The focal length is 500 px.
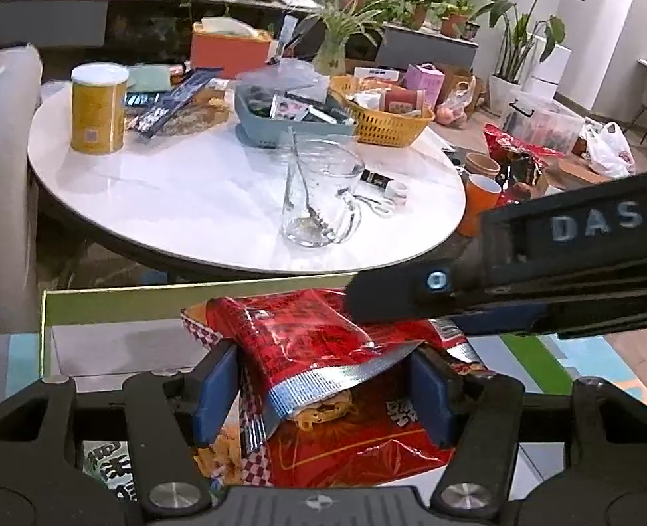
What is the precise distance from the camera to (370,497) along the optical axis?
6.2 centimetres

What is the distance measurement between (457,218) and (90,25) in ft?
5.836

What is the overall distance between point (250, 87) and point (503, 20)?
252.4cm

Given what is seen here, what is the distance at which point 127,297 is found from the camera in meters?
0.241

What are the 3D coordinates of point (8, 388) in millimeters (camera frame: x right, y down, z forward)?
(-184, 76, 243)

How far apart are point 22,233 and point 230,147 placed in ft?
1.167

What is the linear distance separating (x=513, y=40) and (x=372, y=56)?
100.4 cm

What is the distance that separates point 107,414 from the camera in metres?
0.088

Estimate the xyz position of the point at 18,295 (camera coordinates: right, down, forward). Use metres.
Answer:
(-0.363, 0.043, 0.513)

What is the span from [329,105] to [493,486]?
0.866 metres

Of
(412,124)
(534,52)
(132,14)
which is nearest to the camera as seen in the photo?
(412,124)

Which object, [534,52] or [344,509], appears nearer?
[344,509]

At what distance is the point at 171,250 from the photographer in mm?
537

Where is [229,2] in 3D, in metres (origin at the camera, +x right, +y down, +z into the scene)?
(-0.409, -1.126, 1.925)

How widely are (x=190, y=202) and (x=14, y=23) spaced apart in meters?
1.686

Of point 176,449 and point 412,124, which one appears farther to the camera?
point 412,124

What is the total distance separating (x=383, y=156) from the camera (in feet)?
2.874

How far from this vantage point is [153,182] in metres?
0.637

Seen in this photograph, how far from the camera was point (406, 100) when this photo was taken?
87.0 centimetres

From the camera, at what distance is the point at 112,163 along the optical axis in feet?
2.130

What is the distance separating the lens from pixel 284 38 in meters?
1.072

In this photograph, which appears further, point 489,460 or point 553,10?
point 553,10

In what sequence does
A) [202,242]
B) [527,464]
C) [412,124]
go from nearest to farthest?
[527,464], [202,242], [412,124]
